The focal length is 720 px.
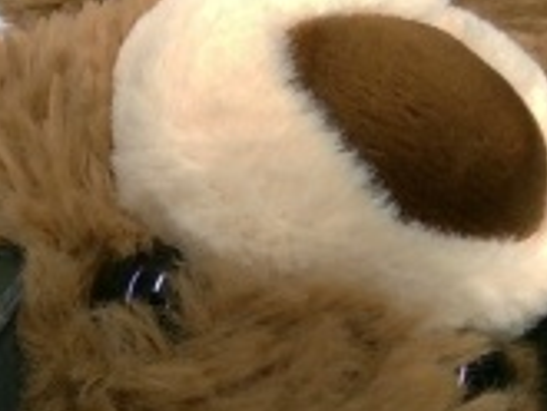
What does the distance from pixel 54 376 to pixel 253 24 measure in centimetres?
4.7

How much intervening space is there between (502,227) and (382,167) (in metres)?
0.015

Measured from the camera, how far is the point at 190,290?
8.2cm

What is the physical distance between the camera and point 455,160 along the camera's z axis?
0.270 ft

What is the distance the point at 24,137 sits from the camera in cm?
9.1

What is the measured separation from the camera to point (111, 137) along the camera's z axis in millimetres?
88

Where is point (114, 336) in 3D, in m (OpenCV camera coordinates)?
(-0.019, 0.015, 0.082)

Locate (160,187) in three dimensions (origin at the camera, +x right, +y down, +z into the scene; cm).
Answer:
(-1.3, -0.2, 8.3)

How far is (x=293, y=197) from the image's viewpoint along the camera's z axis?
0.264 ft

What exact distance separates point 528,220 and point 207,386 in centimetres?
4.1

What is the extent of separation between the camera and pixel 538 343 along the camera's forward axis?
9.0 cm

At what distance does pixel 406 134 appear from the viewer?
82 mm

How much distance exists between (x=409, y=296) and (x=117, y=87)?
0.043 m

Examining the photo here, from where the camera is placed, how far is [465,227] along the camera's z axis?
8.1 cm

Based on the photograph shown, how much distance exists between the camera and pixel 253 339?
80mm

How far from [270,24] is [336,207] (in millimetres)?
23

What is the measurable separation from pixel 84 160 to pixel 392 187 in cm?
3.8

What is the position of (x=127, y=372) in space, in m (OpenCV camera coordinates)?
(-0.017, 0.019, 0.081)
